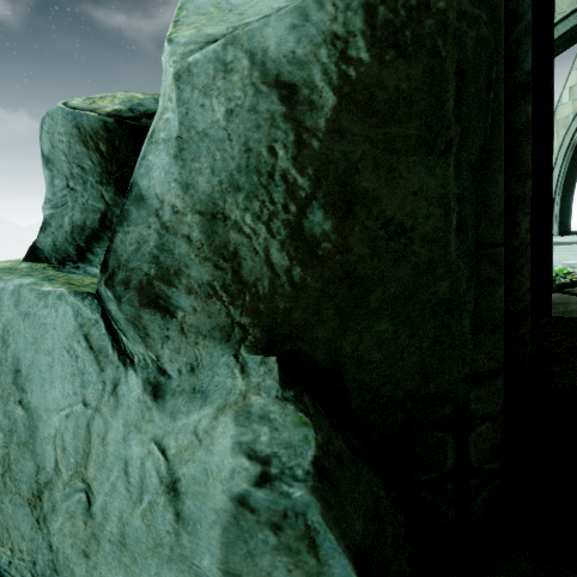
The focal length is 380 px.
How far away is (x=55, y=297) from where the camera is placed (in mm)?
1048

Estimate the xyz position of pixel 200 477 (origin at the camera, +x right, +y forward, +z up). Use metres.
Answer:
(-0.19, 0.84, -0.40)

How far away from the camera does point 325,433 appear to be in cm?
85

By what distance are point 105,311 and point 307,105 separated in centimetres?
72

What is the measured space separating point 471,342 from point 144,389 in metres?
0.80

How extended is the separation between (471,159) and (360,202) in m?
0.28

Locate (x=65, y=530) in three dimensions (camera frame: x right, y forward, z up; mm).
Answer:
(-571, 998, -614)

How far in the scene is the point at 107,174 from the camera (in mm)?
1260

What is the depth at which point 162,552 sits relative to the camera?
2.88ft

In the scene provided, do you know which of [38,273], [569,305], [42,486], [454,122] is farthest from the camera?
[569,305]

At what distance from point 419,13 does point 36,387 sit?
1316 millimetres

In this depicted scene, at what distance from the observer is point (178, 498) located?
34.0 inches

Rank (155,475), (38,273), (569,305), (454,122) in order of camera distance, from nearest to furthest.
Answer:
(454,122) → (155,475) → (38,273) → (569,305)

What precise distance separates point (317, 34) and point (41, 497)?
4.39ft

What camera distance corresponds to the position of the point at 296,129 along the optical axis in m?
0.82

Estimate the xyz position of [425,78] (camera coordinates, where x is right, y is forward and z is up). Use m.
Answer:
(0.29, 0.79, 0.45)

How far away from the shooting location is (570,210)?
12.5 m

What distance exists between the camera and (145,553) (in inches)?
35.4

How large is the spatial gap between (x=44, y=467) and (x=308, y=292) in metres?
0.85

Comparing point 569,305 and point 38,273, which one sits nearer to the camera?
point 38,273

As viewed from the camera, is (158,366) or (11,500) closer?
(158,366)

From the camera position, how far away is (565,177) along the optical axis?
1205 cm

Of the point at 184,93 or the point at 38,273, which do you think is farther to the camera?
the point at 38,273
